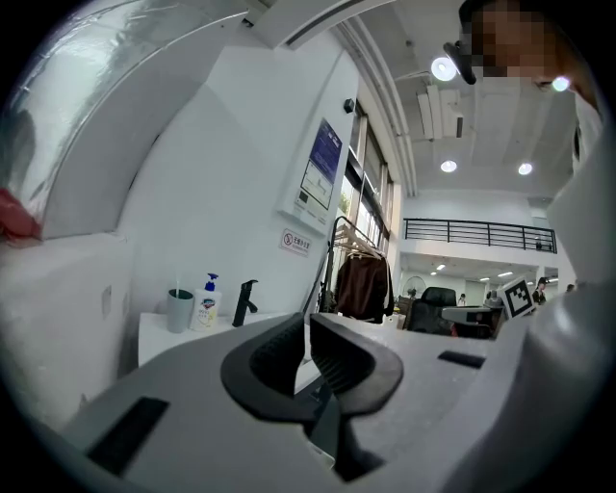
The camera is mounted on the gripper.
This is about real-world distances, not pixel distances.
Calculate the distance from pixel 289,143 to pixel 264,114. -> approximately 21.8 cm
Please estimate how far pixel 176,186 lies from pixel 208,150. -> approximately 18.9 cm
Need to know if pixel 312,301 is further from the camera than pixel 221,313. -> yes
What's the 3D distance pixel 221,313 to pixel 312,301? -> approximately 60.6 cm
